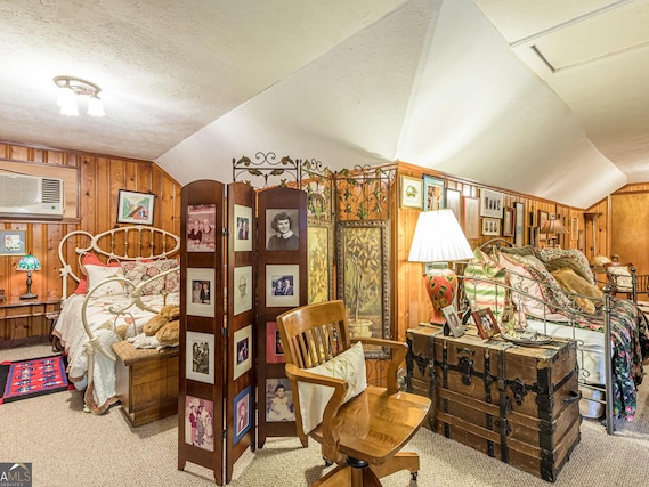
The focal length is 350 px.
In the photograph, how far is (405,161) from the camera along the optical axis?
9.69 ft

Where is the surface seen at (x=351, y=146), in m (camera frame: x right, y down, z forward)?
(0.23, -0.81, 2.91)

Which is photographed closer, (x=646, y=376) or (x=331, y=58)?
(x=331, y=58)

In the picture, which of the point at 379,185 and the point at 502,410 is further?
the point at 379,185

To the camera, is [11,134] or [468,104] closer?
[468,104]

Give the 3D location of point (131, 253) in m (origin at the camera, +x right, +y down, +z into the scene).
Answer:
(-2.80, 0.15, 5.07)

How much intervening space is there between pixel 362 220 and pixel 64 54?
2338 millimetres

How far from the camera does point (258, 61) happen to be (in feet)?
7.57

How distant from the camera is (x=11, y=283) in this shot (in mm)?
4209

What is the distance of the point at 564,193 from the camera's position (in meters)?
5.90

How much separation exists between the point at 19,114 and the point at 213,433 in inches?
140

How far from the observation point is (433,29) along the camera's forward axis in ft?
6.30

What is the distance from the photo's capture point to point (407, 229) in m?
3.04

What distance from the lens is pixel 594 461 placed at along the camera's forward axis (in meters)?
2.01

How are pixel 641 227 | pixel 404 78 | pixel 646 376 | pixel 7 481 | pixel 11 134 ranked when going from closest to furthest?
pixel 7 481 < pixel 404 78 < pixel 646 376 < pixel 11 134 < pixel 641 227

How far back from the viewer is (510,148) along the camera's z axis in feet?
11.8

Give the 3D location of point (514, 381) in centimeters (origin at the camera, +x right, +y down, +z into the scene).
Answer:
(107, 77, 196)

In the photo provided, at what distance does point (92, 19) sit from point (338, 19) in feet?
4.40

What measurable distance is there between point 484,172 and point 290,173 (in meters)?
2.14

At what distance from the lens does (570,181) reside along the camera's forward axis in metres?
5.55

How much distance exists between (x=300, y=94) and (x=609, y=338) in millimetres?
2715

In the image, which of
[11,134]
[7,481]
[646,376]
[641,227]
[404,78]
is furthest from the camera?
[641,227]

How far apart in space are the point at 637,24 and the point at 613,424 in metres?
2.47
